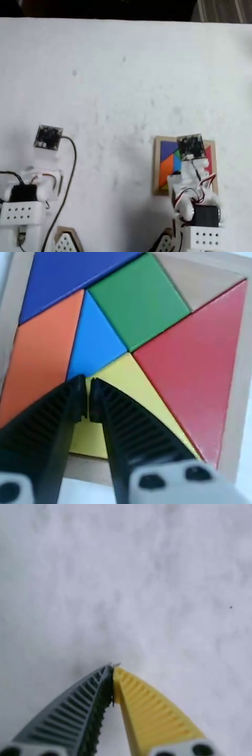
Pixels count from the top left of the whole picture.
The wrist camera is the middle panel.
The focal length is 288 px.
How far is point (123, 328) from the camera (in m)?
0.14
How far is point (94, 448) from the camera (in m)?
0.13
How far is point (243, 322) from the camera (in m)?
0.14
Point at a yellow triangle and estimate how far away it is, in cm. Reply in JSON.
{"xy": [134, 383], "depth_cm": 13.7}
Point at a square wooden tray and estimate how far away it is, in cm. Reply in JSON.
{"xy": [242, 358], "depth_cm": 14.1}
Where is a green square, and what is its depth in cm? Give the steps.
Position in the image: (140, 301)
Endpoints: (119, 270), (160, 332)
Size in pixels = √((160 - 119)² + (332 - 270)²) = 74 px
Actual size ≈ 3.6 cm
Depth = focal length × actual size / size in pixels = 288 × 3.6 / 74 = 14.0 cm
